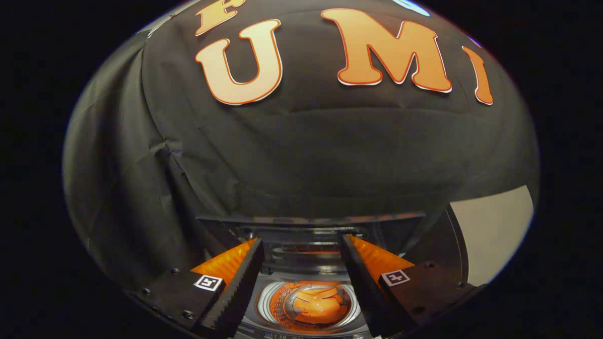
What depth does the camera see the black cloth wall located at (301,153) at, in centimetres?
57.5 centimetres
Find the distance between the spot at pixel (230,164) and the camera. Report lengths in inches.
26.8 inches
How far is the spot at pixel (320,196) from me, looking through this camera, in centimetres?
69.7 centimetres
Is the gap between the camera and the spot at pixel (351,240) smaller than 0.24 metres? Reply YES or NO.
YES
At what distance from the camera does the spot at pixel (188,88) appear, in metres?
0.453 metres
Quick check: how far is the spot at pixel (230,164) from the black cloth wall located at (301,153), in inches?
13.0 inches
